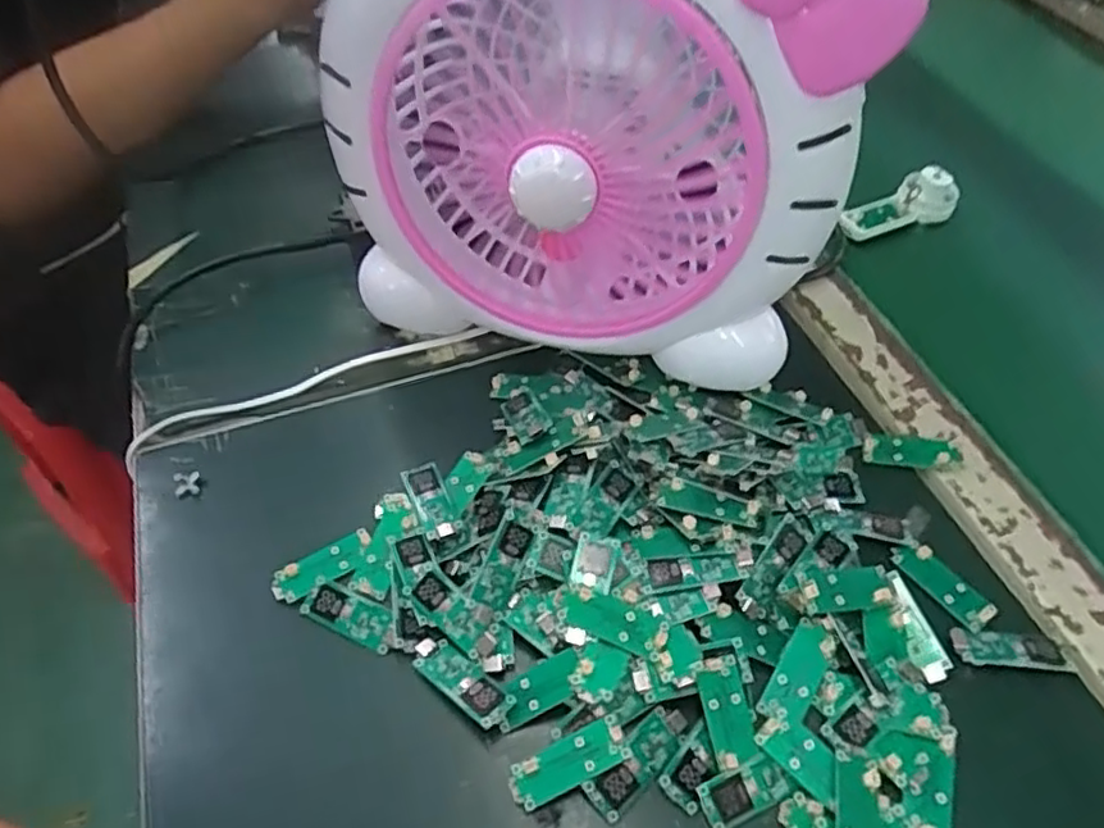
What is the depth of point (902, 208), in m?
0.53
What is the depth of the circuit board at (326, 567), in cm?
38.3
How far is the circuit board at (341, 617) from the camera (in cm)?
36.5
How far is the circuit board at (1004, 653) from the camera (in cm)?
35.2
